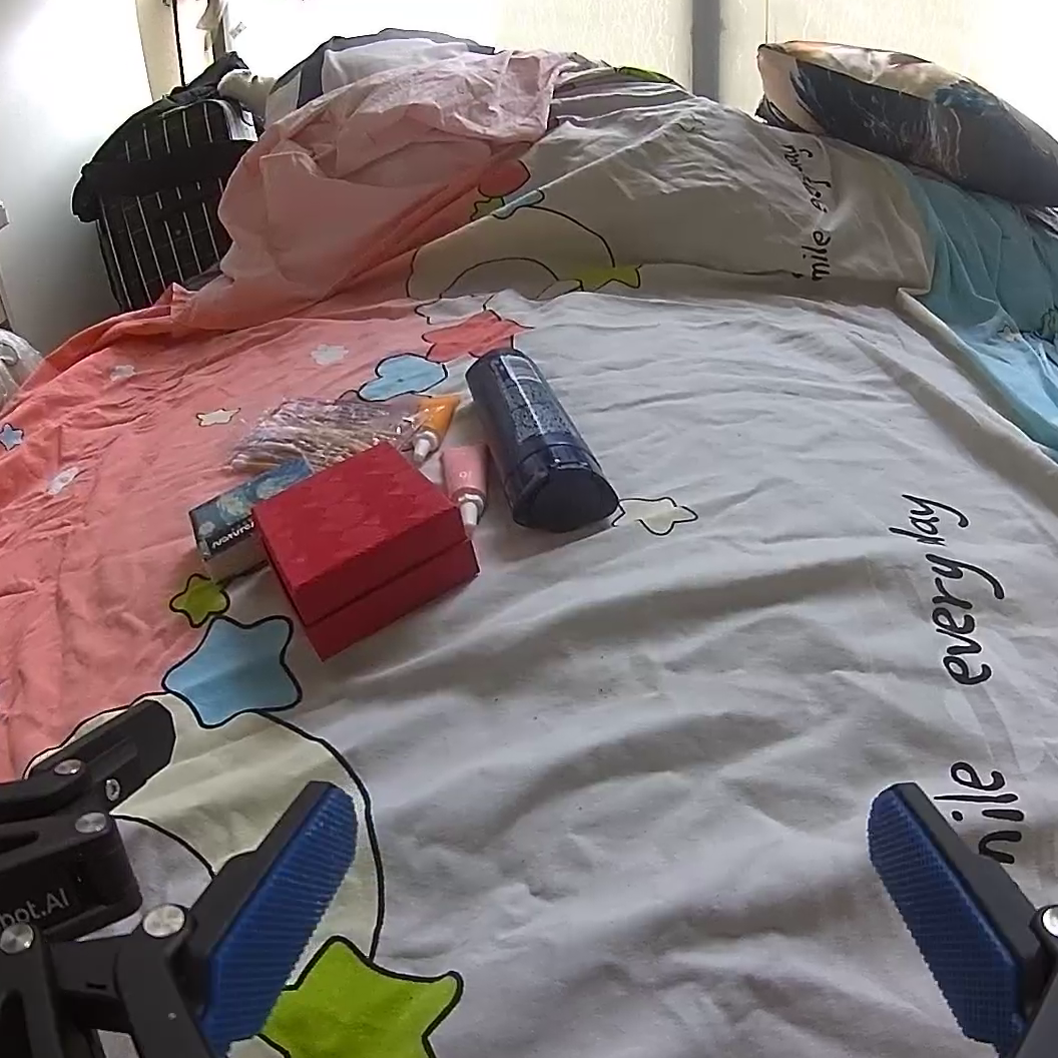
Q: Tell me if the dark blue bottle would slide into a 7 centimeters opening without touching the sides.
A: Yes
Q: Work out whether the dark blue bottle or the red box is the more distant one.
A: The dark blue bottle
